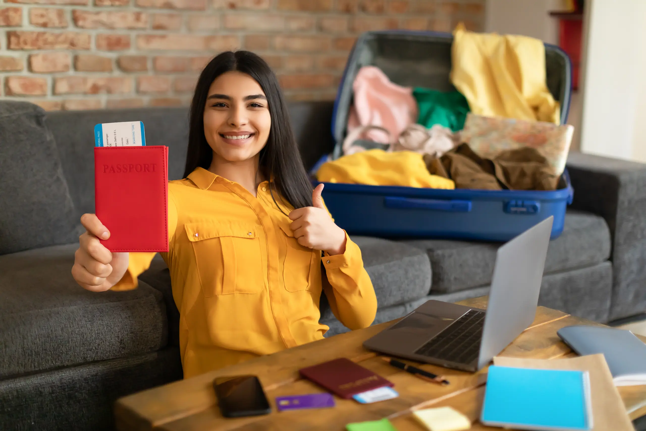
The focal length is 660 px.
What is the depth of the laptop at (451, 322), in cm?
106.4
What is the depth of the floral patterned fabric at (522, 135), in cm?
218.0
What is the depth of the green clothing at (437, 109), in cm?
249.2
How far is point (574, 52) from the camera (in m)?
3.029
